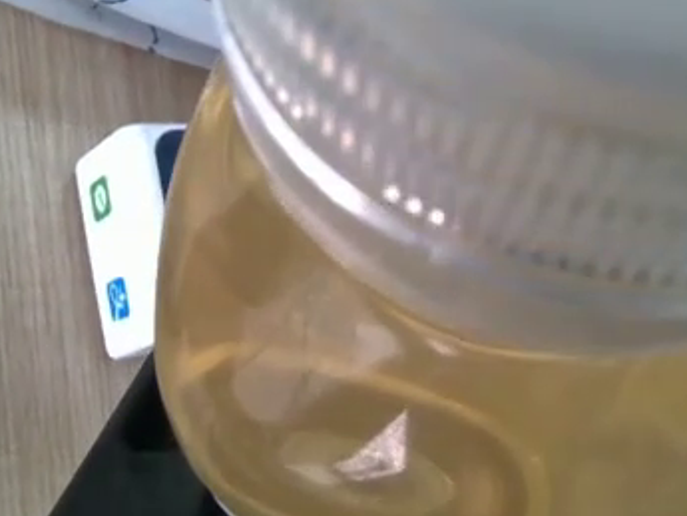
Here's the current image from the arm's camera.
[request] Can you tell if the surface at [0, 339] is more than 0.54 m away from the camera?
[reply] No.
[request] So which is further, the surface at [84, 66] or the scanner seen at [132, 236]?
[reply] The surface at [84, 66].
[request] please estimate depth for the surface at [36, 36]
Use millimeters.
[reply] 320 mm.
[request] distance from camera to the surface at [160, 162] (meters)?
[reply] 0.280 m.
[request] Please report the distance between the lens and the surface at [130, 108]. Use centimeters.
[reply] 34.2 cm.
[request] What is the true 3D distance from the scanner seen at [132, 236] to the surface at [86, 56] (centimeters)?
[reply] 11.5 cm.
